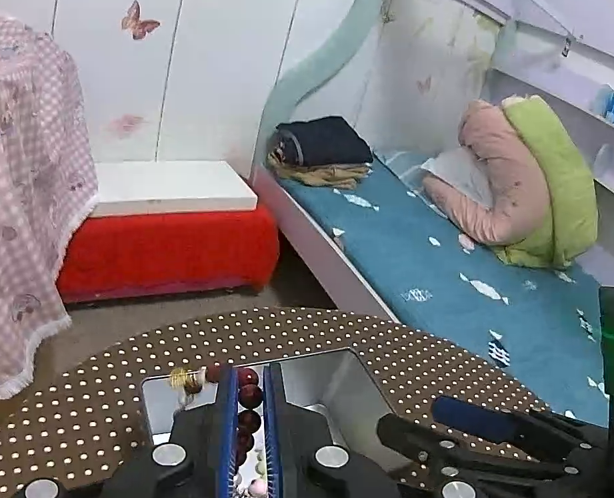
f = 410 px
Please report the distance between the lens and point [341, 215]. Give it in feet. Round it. 4
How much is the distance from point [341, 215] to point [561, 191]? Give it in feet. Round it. 3
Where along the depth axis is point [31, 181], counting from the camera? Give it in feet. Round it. 2
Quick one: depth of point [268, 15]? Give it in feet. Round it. 4
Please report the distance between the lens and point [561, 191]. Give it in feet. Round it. 4
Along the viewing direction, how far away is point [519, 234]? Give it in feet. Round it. 4
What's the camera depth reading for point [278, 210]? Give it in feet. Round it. 5
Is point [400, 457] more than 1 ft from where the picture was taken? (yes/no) No
